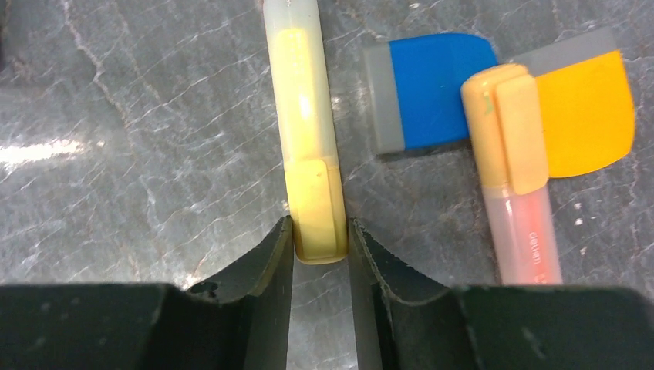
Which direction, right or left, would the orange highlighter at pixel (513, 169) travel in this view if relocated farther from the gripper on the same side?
right
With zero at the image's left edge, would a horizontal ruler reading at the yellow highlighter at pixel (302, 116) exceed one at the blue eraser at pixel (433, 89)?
no
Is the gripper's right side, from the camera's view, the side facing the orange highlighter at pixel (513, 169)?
yes
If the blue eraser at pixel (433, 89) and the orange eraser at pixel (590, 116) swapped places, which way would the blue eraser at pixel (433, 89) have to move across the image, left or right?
right
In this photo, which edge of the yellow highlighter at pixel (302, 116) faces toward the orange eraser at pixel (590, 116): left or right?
right
